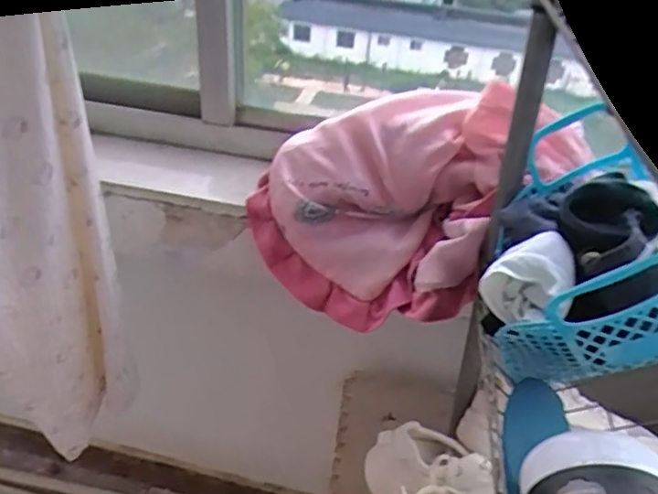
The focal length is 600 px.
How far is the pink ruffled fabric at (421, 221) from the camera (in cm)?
70.4
